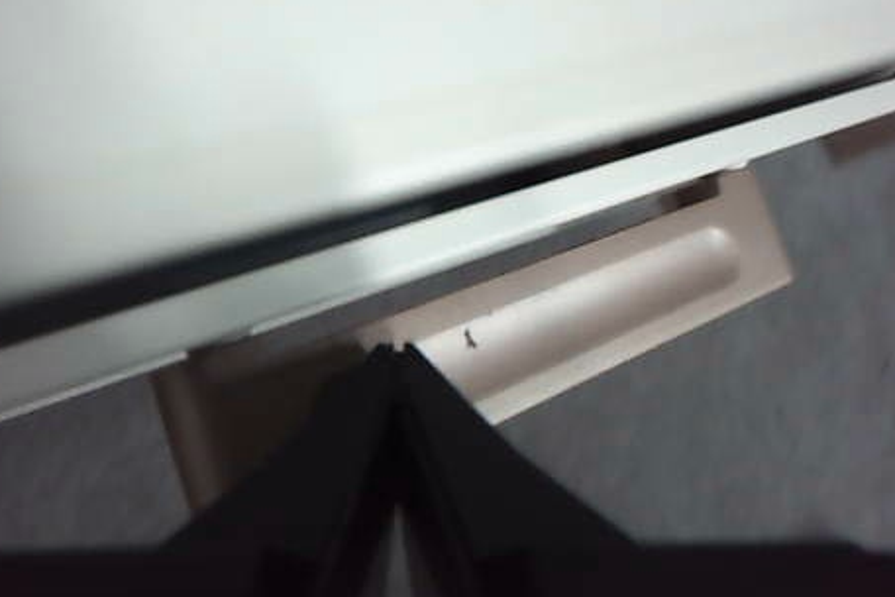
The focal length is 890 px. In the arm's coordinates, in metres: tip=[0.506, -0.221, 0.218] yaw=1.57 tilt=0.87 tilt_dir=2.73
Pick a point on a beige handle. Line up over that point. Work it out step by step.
Beige handle: at (615, 313)
Going straight down, the gripper lands at: (135, 519)
Gap right in the image ≈ 0.045 m
Gap up in the image ≈ 0.021 m
Image right, in the arm's axes = (cos(yaw), sin(yaw)) = (cos(1.57), sin(1.57)) = (0.001, 1.000)
Image up, in the arm's axes = (-sin(yaw), cos(yaw)) = (-1.000, 0.001)
Move = gap right × image right + gap up × image up = 0.045 × (0.001, 1.000) + 0.021 × (-1.000, 0.001) = (-0.021, 0.045) m
Goal = tip + move = (0.506, -0.221) + (-0.021, 0.045) = (0.485, -0.176) m
Length of the move = √((-0.021)² + 0.045²) = 0.050 m
Lined up to begin with (within 0.02 m)? 0.050 ≥ 0.02, so no
